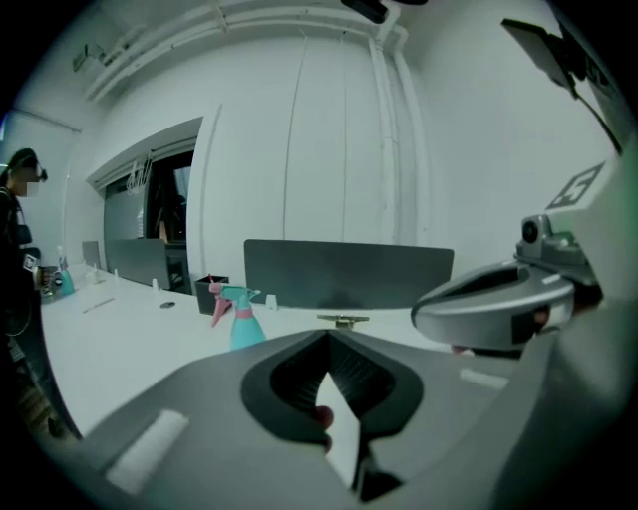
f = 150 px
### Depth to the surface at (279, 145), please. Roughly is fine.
Approximately 66 centimeters

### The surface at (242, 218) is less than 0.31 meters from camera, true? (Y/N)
N

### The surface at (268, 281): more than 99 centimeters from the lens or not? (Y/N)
N

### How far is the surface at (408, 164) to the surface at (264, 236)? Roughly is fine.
Approximately 87 centimeters

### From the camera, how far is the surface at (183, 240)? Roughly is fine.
Approximately 96 centimeters

